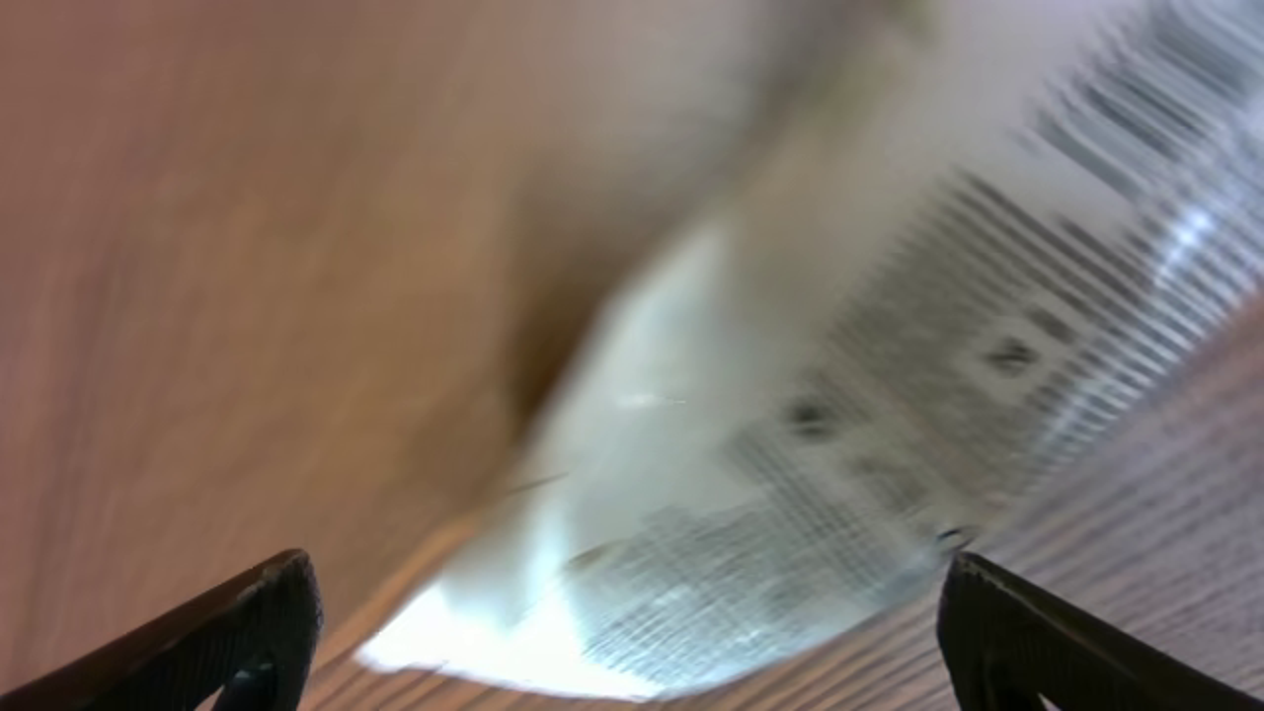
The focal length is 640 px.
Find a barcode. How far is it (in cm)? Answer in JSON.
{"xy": [1166, 89], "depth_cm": 10.0}
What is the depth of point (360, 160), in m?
0.142
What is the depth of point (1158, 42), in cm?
9.8
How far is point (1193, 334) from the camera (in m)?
0.110
